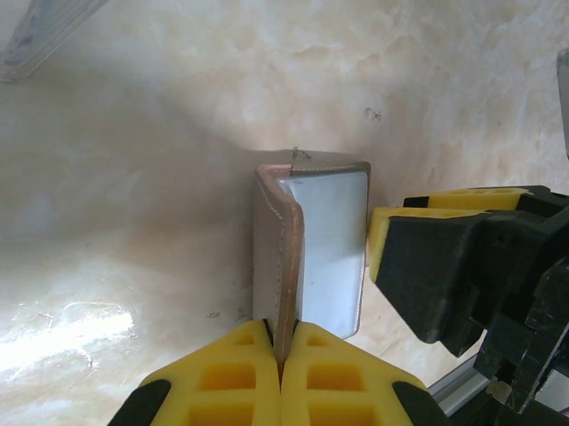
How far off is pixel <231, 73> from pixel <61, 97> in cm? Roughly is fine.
6

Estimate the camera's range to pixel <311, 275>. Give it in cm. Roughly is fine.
17

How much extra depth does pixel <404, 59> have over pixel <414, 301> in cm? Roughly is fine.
5

